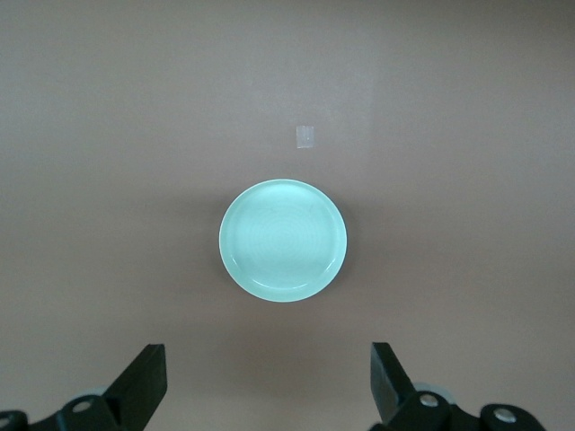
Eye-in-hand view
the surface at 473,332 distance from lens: 54.8 cm
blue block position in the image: blue block not visible
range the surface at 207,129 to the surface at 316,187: 17.5 cm
